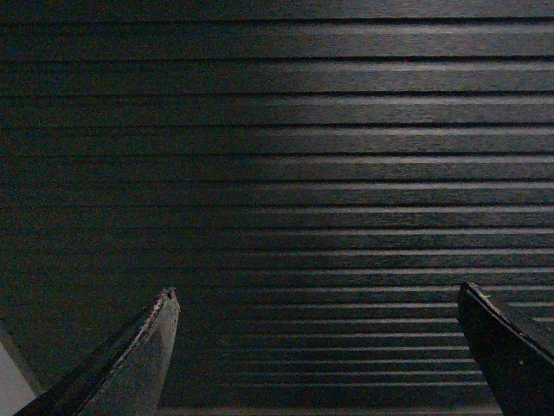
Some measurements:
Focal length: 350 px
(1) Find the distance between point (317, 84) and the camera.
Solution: That's 24.3 centimetres.
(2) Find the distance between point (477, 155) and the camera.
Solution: That's 26.3 centimetres.
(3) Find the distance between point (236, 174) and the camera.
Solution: That's 27.8 centimetres.
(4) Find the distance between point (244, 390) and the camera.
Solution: That's 44.8 centimetres.
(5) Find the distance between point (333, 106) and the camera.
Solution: That's 25.1 centimetres.
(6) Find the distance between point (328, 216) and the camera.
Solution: That's 30.1 centimetres.
